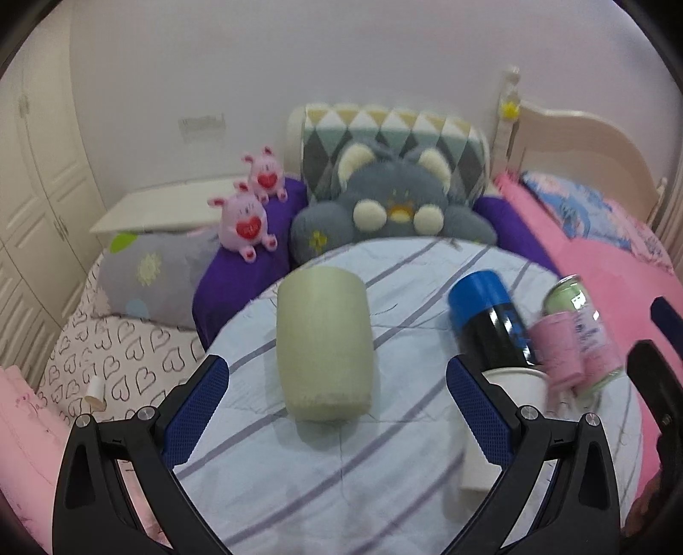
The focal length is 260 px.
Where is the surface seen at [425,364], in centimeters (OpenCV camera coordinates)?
(8.2, 7.7, 22.3)

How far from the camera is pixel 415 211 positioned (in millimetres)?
740

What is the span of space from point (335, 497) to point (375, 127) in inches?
37.16

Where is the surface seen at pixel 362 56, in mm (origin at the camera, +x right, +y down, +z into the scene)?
(96, -822, 705)

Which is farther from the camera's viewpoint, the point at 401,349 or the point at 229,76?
the point at 229,76

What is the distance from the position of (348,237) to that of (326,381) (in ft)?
2.021

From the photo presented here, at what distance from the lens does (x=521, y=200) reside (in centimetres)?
81.0

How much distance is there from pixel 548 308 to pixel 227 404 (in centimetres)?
35.9

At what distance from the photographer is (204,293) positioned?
18.86 inches

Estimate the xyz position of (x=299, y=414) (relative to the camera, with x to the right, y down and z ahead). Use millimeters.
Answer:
(-25, 93, 165)

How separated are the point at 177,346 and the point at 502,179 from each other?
138.0cm

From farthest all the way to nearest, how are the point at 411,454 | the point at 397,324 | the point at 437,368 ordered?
the point at 397,324 → the point at 437,368 → the point at 411,454

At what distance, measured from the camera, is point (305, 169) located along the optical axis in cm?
84.0

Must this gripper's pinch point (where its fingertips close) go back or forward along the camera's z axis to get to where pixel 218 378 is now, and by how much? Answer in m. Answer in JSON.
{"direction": "back", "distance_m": 0.033}

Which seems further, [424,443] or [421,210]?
[421,210]

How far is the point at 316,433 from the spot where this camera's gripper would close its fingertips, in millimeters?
98

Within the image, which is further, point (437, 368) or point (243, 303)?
point (243, 303)

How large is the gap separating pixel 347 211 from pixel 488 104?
30.66 inches

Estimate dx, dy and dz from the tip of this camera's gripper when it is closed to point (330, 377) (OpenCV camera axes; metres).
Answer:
(-0.003, 0.026, 0.027)

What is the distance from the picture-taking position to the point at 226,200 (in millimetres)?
490

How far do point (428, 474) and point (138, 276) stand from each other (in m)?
0.970

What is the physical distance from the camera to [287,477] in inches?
5.98

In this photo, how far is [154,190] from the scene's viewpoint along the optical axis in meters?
1.112

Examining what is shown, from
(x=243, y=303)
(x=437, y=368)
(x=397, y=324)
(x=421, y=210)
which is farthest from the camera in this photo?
(x=421, y=210)

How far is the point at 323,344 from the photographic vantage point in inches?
6.66

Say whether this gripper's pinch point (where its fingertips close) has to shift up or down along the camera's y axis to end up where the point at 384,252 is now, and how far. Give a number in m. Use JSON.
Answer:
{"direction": "up", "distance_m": 0.070}

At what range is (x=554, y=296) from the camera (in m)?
0.229
